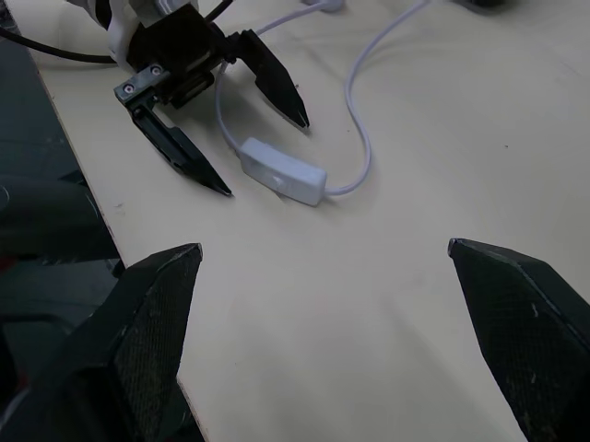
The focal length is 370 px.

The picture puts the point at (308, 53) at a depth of 29.7 cm.
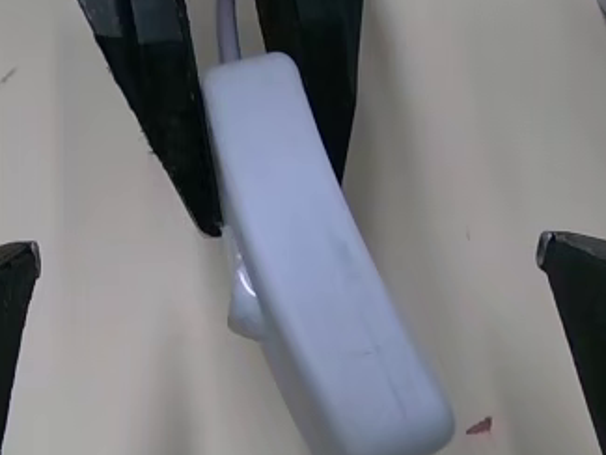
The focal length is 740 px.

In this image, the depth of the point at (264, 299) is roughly 8.8 cm.
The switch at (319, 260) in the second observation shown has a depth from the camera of 8.8 cm.
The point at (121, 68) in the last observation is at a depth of 10.0 cm.
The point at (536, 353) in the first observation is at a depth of 6.6 cm.
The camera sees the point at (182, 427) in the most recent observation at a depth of 17.4 cm.
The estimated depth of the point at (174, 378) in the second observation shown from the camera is 17.7 cm.
